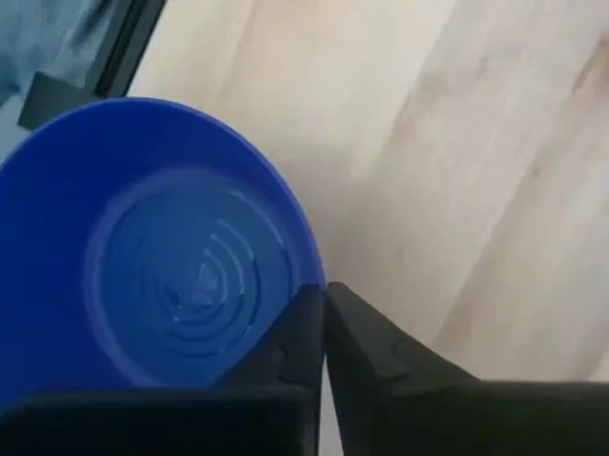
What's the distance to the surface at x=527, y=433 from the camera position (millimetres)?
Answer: Approx. 37mm
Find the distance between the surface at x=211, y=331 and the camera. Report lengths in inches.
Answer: Approx. 5.8in
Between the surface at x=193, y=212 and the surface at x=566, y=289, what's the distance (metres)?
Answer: Approx. 0.129m
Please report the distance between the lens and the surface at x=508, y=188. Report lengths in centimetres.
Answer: Approx. 14.3cm
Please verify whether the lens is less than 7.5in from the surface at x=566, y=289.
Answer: Yes
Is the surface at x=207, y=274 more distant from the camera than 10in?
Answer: No
